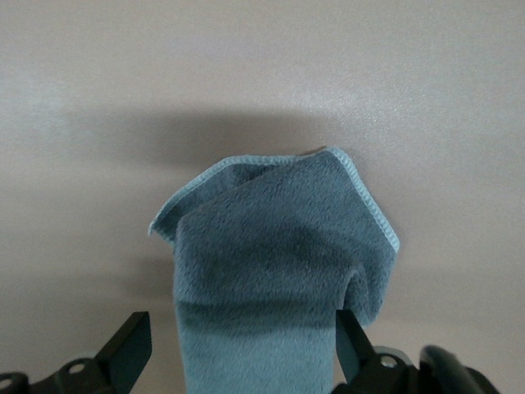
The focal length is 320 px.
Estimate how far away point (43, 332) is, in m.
0.224
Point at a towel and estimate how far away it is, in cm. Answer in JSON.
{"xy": [274, 272], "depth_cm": 17.0}
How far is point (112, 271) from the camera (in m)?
0.211
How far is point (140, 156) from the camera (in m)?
0.193
